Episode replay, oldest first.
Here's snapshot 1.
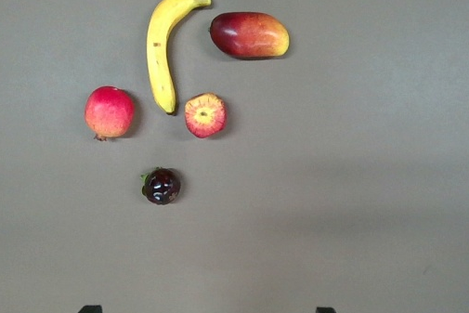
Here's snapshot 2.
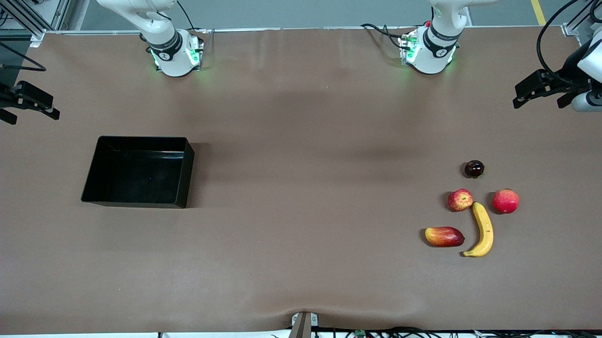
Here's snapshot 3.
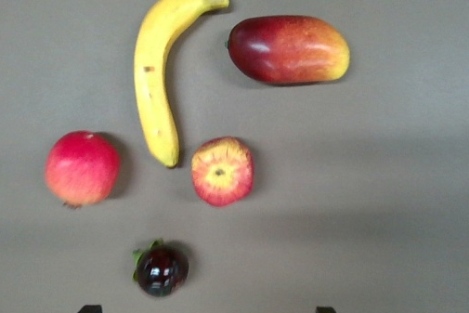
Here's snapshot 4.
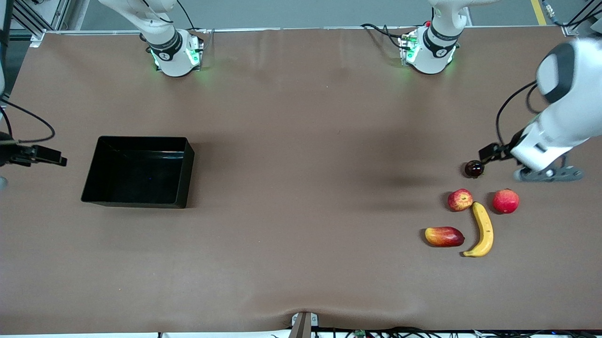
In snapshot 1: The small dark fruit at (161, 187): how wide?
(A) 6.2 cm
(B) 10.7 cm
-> A
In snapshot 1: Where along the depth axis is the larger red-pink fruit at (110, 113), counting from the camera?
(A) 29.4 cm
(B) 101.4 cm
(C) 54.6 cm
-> C
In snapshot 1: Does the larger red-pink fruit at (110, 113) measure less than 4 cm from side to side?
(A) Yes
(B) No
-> B
